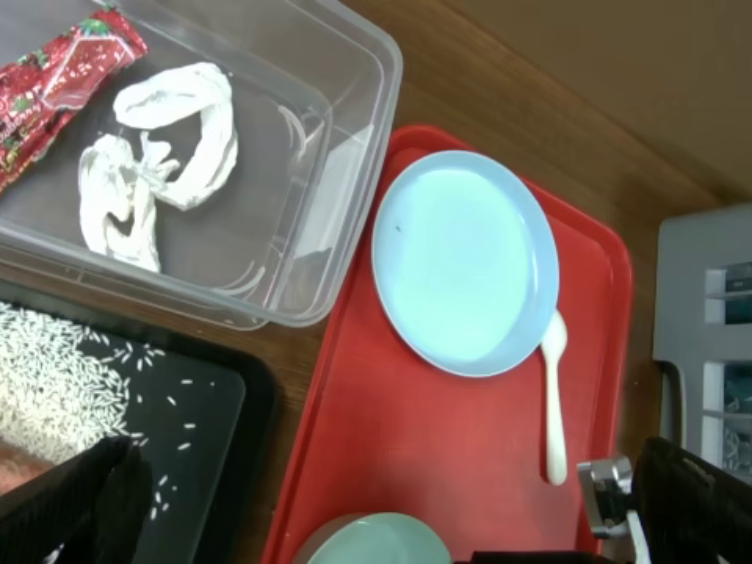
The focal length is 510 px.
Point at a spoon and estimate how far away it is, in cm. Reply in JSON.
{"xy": [555, 337], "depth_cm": 45.9}
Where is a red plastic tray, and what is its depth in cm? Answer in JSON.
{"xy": [419, 439], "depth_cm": 38.7}
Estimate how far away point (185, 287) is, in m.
0.243
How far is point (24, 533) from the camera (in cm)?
6.5
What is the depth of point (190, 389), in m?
0.317
